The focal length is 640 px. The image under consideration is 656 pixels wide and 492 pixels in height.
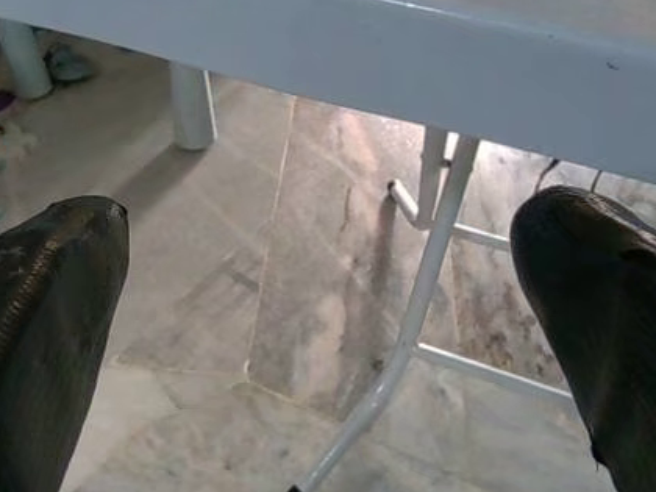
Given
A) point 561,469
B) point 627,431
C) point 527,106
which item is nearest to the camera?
point 627,431

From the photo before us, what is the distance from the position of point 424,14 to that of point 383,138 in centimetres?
113.4

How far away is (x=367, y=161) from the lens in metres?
1.261

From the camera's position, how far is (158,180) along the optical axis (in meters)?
1.210

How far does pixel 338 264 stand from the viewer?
3.585 feet

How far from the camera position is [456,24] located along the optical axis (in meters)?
0.184

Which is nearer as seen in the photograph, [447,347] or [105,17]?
[105,17]

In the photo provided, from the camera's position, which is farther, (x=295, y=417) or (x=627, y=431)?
(x=295, y=417)

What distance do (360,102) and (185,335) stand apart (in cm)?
84.1

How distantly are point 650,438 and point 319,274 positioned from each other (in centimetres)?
100.7

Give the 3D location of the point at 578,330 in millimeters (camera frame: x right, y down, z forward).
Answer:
(33, 11, 87)

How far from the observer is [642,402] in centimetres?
7.4

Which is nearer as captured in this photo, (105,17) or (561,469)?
(105,17)

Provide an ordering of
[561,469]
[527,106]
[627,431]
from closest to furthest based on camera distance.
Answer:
1. [627,431]
2. [527,106]
3. [561,469]

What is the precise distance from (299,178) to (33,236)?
1.159m

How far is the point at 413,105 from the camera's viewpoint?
0.675ft

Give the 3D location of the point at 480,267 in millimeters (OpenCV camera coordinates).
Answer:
(259, 36, 1119)

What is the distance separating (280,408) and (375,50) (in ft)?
2.594

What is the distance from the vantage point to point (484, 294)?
3.554ft

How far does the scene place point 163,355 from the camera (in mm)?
972

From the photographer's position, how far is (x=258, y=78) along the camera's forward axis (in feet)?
0.721

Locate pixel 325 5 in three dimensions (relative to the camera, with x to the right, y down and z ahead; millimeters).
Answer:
(-1, -75, 194)

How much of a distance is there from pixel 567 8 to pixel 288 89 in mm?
91
